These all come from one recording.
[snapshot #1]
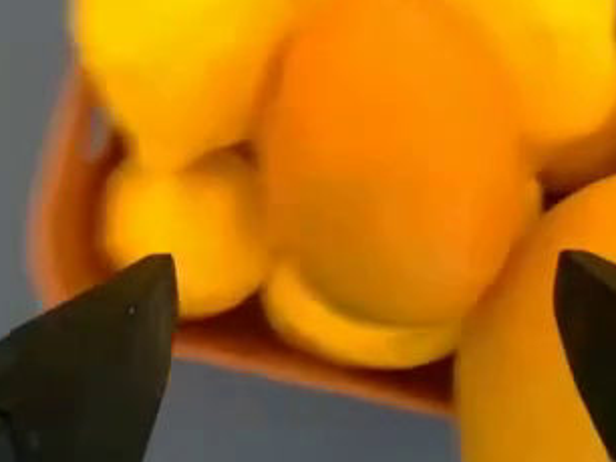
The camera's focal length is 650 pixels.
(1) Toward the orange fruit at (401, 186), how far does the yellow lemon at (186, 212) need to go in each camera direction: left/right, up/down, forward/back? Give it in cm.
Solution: 5.0 to the right; 0.7 up; 3.1 back
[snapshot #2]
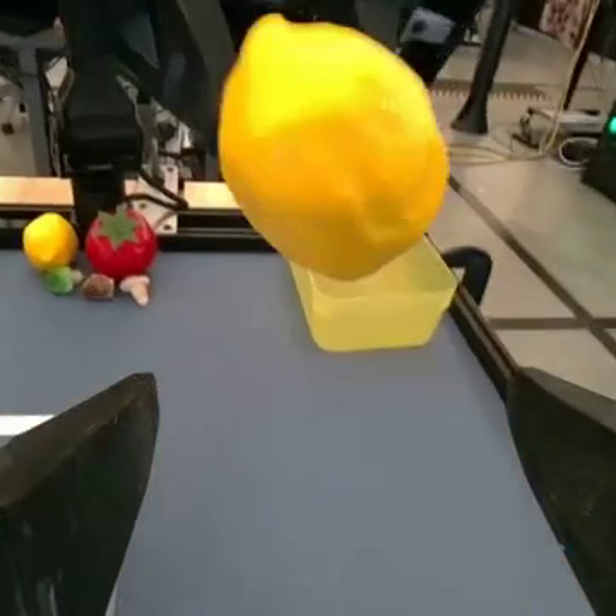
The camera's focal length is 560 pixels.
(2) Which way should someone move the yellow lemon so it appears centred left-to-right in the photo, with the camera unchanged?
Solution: right
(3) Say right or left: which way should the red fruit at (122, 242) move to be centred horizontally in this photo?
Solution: right
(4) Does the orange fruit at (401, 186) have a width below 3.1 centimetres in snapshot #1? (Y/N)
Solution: N
